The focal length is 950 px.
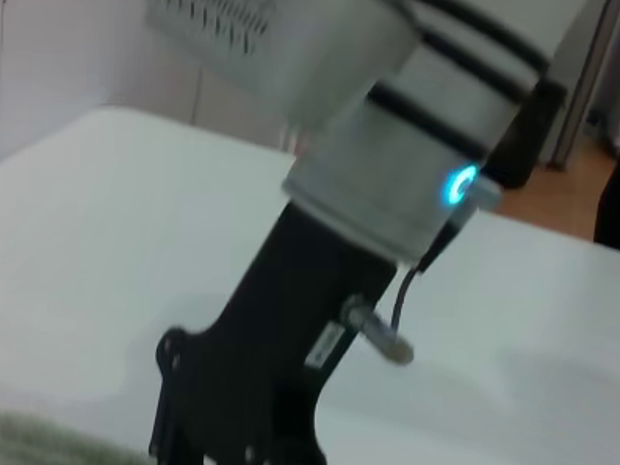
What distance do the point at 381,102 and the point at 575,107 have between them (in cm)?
268.9

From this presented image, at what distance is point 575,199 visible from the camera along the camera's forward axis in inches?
102.08

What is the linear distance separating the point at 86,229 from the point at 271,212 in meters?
0.140

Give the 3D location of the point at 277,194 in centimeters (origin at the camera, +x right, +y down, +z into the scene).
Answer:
(-2.3, -2.7, 69.4)

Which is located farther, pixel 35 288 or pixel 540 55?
pixel 35 288

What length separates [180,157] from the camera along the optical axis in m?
0.718

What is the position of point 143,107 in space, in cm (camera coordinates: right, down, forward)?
(-15.1, -11.3, 86.4)

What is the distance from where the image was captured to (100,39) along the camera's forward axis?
0.746m

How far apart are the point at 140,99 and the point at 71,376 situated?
18.04 inches

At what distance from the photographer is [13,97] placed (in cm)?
64.0

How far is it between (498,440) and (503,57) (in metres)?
0.245

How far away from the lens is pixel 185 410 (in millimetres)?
325

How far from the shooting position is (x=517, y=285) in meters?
0.639

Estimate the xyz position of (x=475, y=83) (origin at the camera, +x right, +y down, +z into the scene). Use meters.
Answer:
(0.048, -0.044, 0.286)

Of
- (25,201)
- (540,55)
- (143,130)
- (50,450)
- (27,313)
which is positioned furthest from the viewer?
(143,130)

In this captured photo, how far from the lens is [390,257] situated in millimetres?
300

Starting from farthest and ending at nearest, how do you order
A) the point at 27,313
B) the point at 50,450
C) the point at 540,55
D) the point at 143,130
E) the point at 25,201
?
the point at 143,130
the point at 25,201
the point at 27,313
the point at 50,450
the point at 540,55

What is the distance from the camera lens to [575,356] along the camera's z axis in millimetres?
568

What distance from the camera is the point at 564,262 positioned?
2.264 ft

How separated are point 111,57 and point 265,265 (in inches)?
20.11

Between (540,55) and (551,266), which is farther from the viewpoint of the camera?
(551,266)

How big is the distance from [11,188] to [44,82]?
10.2 centimetres
